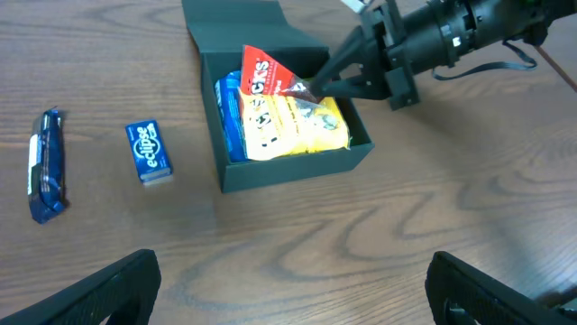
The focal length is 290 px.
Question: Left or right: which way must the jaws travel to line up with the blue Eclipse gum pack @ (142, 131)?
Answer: left

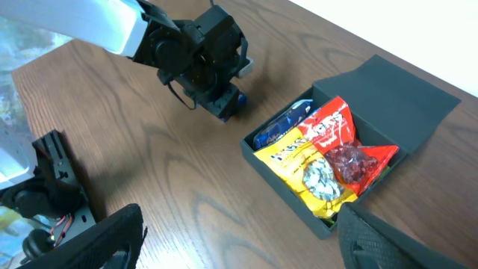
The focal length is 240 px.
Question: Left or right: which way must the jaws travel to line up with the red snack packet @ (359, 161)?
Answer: right

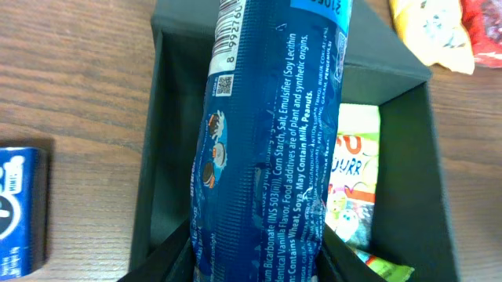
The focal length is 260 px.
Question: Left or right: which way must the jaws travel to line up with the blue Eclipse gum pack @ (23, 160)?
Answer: left

